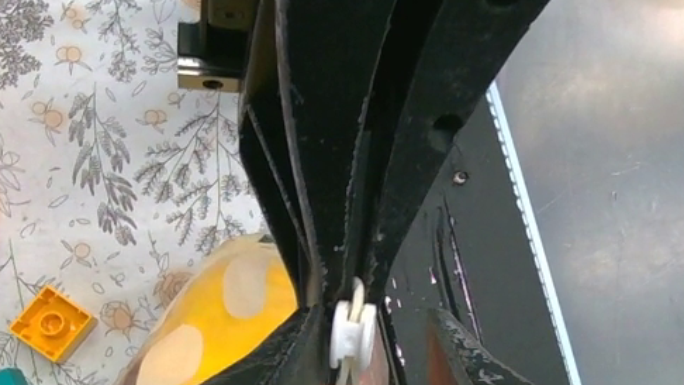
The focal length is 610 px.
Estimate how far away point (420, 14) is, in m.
0.113
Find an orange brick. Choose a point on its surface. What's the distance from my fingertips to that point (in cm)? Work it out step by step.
Where the fingertips would meet: at (372, 322), depth ≈ 14.9 cm
Orange brick: at (51, 323), depth ≈ 34.9 cm
Ahead = object depth - fingertip depth = 34.9 - 14.9 = 20.0 cm
Right of the fingertips ≈ -18.9 cm
Down from the fingertips ≈ 2.6 cm
Straight-line distance = √(ahead² + right² + down²) = √(20.0² + (-18.9)² + 2.6²) = 27.6 cm
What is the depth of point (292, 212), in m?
0.160
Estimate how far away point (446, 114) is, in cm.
13.2
